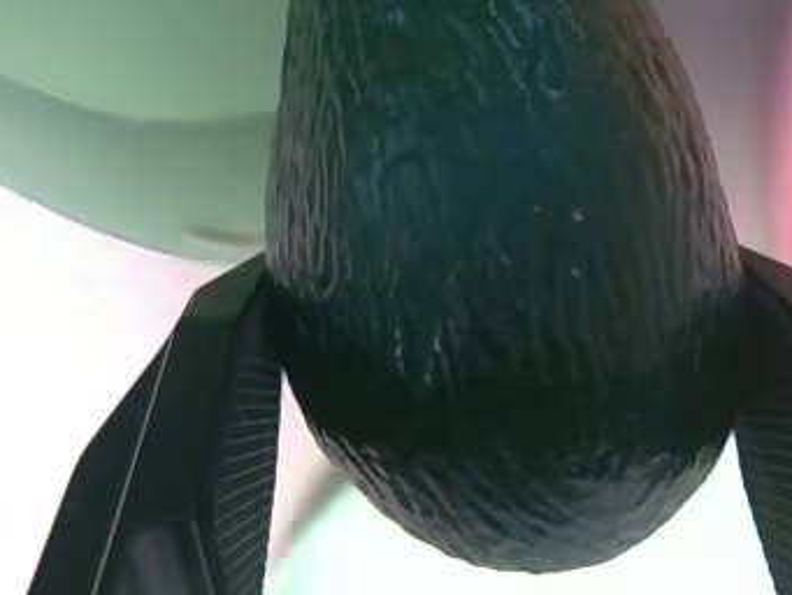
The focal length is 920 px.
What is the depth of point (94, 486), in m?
0.082
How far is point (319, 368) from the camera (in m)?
0.104
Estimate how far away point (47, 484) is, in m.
0.214
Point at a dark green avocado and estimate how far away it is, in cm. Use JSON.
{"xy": [505, 256], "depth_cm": 9.2}
